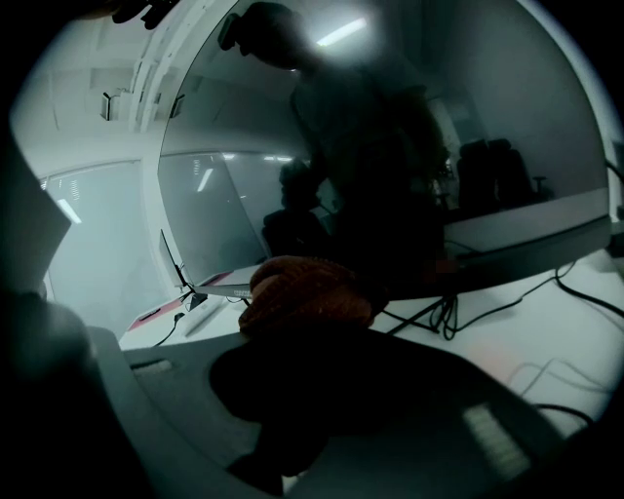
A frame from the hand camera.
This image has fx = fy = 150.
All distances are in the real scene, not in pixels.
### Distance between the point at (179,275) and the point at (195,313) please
approximately 56.4 cm

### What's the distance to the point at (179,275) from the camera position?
approximately 68.8 cm

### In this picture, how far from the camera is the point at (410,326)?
approximately 15.1 cm

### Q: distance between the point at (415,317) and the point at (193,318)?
approximately 51.8 cm

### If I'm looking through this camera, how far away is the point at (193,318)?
approximately 32.9 cm

